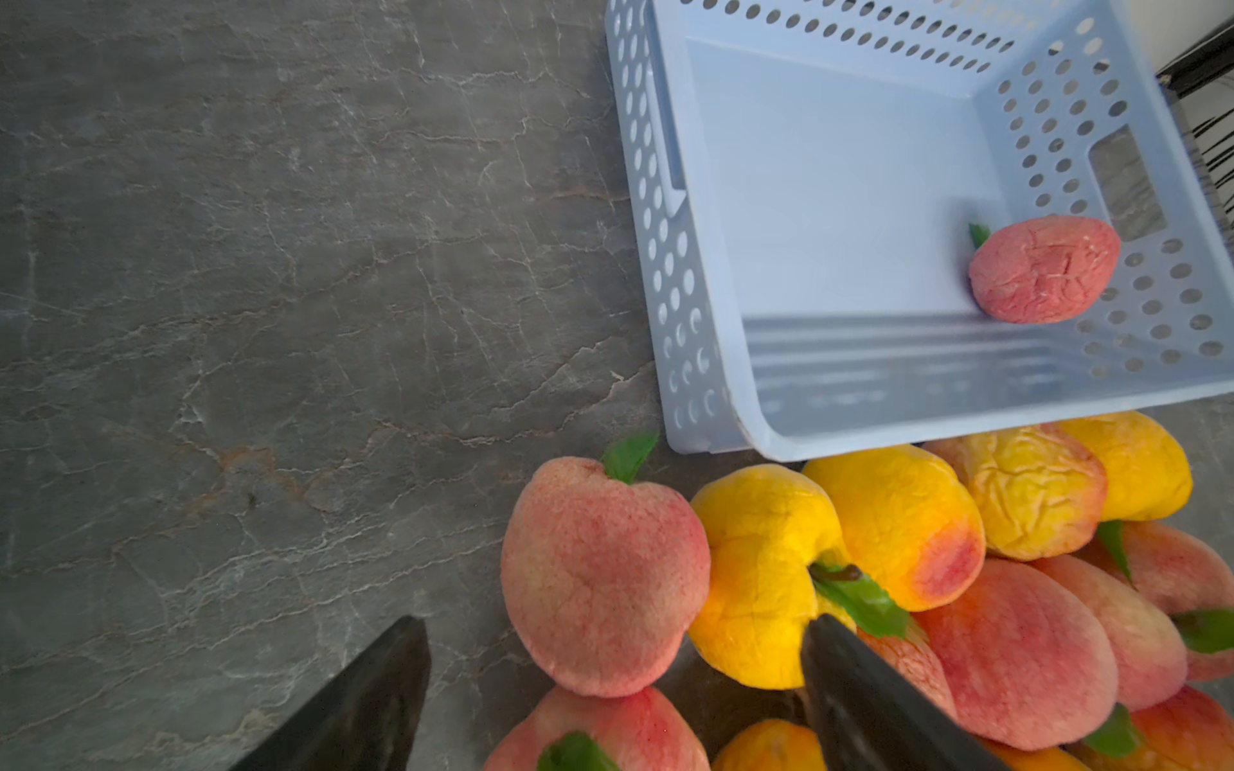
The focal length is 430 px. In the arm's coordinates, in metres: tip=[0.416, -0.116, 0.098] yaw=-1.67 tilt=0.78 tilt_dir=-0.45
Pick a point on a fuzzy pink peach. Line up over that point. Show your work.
Fuzzy pink peach: pixel (606, 558)
Spot straight below the gripper: (580, 607)
Error right in the picture: about 0.006 m
Error up in the picture: about 0.012 m
Picture right, in the arm's axes = (cos(yaw), sin(yaw)) = (cos(-1.67), sin(-1.67)) = (-0.099, -0.995)
Picture up, in the arm's axes = (-sin(yaw), cos(yaw)) = (0.995, -0.099)
Move = error right * picture right + error up * picture up = 0.006 * (-0.099, -0.995) + 0.012 * (0.995, -0.099) = (0.011, -0.007) m
Target = tip + move = (0.416, -0.116) + (0.011, -0.007) = (0.427, -0.123) m
Distance to move = sqrt(0.011^2 + (-0.007)^2) = 0.013 m
Lined up already (within 0.02 m)? 0.013 < 0.02, so yes
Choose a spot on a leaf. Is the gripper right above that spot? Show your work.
Leaf: pixel (623, 472)
Spot straight below the gripper: (580, 607)
Error right in the picture: about 0.018 m
Error up in the picture: about 0.036 m
Picture right, in the arm's axes = (cos(yaw), sin(yaw)) = (cos(-1.67), sin(-1.67)) = (-0.099, -0.995)
Picture up, in the arm's axes = (-sin(yaw), cos(yaw)) = (0.995, -0.099)
Move = error right * picture right + error up * picture up = 0.018 * (-0.099, -0.995) + 0.036 * (0.995, -0.099) = (0.034, -0.021) m
Target = tip + move = (0.416, -0.116) + (0.034, -0.021) = (0.450, -0.137) m
Distance to move = sqrt(0.034^2 + (-0.021)^2) = 0.040 m
Lined up (within 0.02 m)? 0.040 >= 0.02, so no
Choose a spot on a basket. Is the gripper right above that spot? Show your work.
Basket: pixel (829, 130)
Spot straight below the gripper: (580, 607)
Error right in the picture: about 0.178 m
Error up in the picture: about 0.251 m
Picture right, in the arm's axes = (cos(yaw), sin(yaw)) = (cos(-1.67), sin(-1.67)) = (-0.099, -0.995)
Picture up, in the arm's axes = (-sin(yaw), cos(yaw)) = (0.995, -0.099)
Move = error right * picture right + error up * picture up = 0.178 * (-0.099, -0.995) + 0.251 * (0.995, -0.099) = (0.232, -0.202) m
Target = tip + move = (0.416, -0.116) + (0.232, -0.202) = (0.648, -0.318) m
Distance to move = sqrt(0.232^2 + (-0.202)^2) = 0.308 m
Lined up (within 0.02 m)? 0.308 >= 0.02, so no
